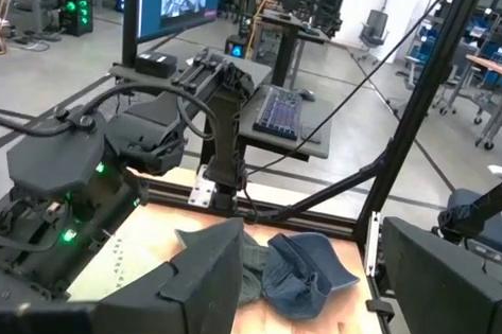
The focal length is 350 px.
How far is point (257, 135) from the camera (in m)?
1.18
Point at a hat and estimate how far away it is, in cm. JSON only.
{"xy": [306, 275], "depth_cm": 71.4}
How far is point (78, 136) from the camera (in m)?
0.28
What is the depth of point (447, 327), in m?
0.07
